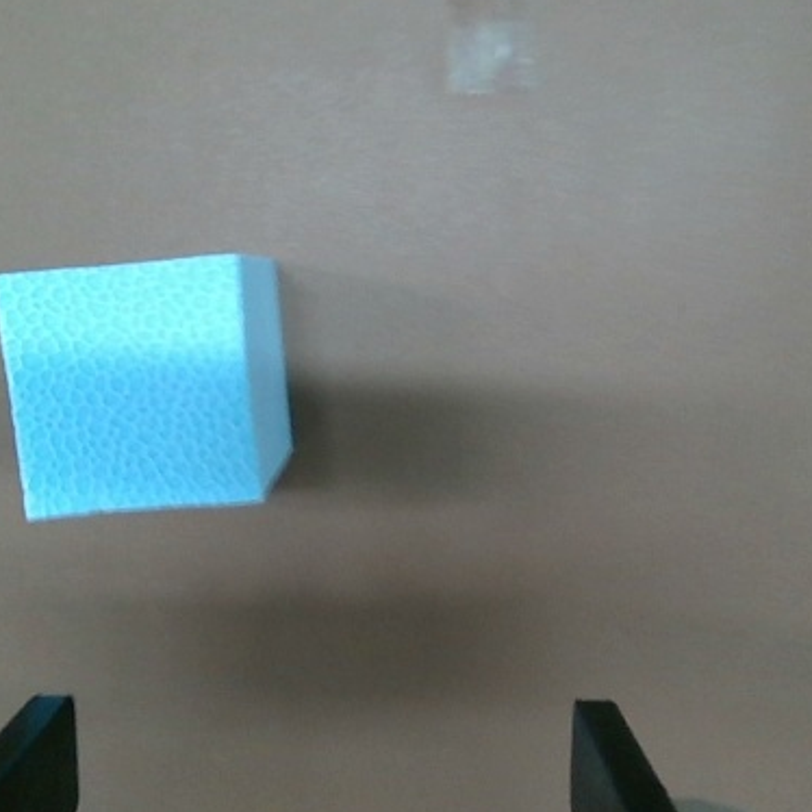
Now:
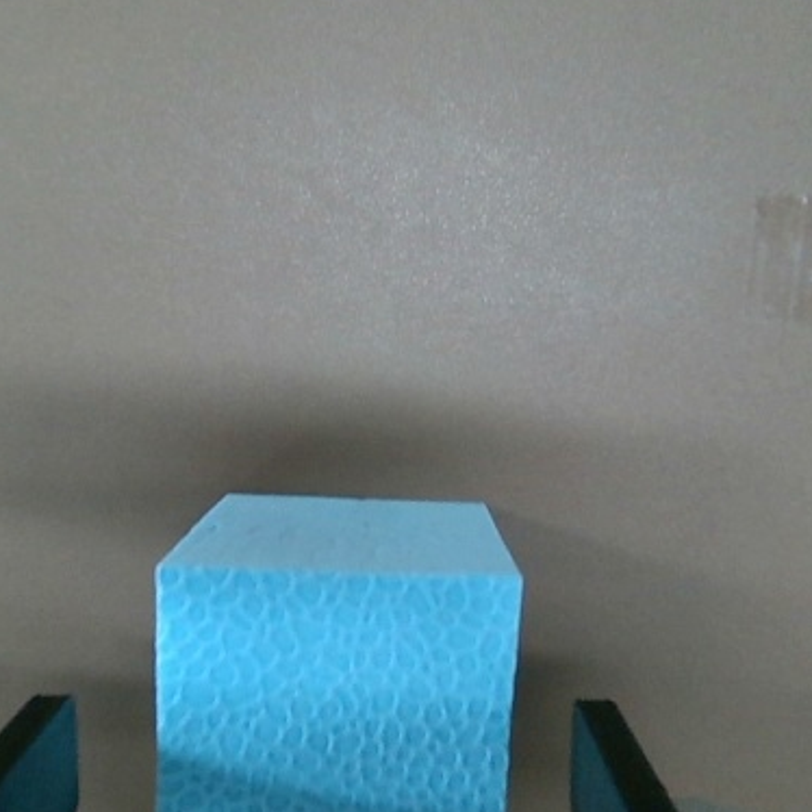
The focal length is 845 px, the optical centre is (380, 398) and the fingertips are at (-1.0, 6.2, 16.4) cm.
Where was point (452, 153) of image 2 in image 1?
out of view
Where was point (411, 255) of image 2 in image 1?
[193, 74]
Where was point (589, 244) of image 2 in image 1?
[324, 47]
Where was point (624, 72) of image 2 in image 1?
out of view
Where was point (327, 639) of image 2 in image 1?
[112, 313]
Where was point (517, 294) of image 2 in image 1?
[274, 94]
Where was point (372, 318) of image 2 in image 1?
[169, 125]
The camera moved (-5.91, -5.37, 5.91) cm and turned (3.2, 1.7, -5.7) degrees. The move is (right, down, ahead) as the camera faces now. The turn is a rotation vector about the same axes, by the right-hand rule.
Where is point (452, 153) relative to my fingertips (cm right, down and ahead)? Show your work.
Match in image 1: out of view, so can't triangulate
Depth by eye: about 18.2 cm
Right of the camera = (x - centre x) * depth / focal length = (452 - 380) * 18.2 / 845 = 1.6 cm
Down from the camera = (y - centre y) * depth / focal length = (153 - 398) * 18.2 / 845 = -5.3 cm
Offset = (right, down, depth) - fingertips = (1.6, -5.3, 18.2) - (-1.0, 6.2, 16.4) = (2.6, -11.5, 1.8) cm
If I closed now, would that point be between the fingertips? no
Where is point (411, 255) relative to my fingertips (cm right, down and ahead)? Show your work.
Match in image 1: (193, 74)
Lens distortion: small
Corrected for the turn = (193, 74) rotated by (-3.2, -1.7, 5.7) degrees = (201, 107)
Disparity in x = 201 - 411 = -210 px
Pixels from centre = 201 - 380 = -179 px
Depth = (focal length * move right - pixels from centre * move ahead) / disparity = (845 * (-5.91) - (-179) * 5.91) / (-210) = (-4993.95 - (-1057.89)) / (-210) = -3936.06 / (-210) = 18.7 cm
Right of the camera = (x - centre x) * depth / focal length = (411 - 380) * 18.7 / 845 = 0.7 cm
Down from the camera = (y - centre y) * depth / focal length = (255 - 398) * 18.7 / 845 = -3.2 cm
Offset = (right, down, depth) - fingertips = (0.7, -3.2, 18.7) - (-1.0, 6.2, 16.4) = (1.7, -9.4, 2.3) cm
If I closed now, would that point be between the fingertips? no
